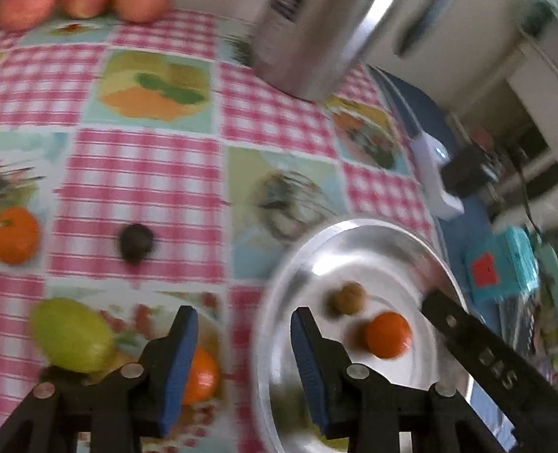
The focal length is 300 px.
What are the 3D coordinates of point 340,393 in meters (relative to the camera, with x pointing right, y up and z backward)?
(0.018, -0.046, -0.074)

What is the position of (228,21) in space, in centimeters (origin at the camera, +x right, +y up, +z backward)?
(-6.1, 29.1, -35.1)

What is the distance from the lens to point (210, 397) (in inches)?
6.48

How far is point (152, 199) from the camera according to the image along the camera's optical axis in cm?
20.2

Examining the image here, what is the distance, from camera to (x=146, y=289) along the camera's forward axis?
0.18 meters

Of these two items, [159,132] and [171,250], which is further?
[159,132]

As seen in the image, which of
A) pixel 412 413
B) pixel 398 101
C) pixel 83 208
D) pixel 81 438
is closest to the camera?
pixel 412 413

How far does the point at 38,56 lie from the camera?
201 mm

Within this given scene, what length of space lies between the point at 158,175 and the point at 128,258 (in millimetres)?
73

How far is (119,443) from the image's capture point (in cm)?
4.3

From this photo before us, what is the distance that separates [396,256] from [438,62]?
452 millimetres

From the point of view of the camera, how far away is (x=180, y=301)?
0.598ft

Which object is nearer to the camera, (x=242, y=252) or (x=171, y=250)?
(x=171, y=250)

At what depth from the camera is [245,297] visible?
20.3cm

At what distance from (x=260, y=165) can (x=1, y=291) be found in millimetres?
224

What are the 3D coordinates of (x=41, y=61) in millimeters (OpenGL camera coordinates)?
(-234, 175, -201)

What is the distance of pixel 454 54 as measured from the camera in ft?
1.46

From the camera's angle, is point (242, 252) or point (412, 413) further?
point (242, 252)

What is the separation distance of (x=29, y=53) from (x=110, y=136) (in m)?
0.17

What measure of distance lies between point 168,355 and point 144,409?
0.068 ft

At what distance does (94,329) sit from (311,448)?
6.57 inches

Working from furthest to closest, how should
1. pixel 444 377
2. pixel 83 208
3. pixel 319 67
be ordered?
pixel 319 67 → pixel 444 377 → pixel 83 208

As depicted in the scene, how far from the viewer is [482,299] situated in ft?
1.02
